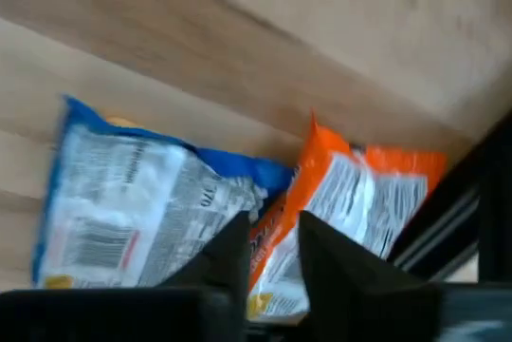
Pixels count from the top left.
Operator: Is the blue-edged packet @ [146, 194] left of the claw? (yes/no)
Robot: Yes.
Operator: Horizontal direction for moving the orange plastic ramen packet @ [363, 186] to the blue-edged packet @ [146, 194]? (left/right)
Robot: Left.
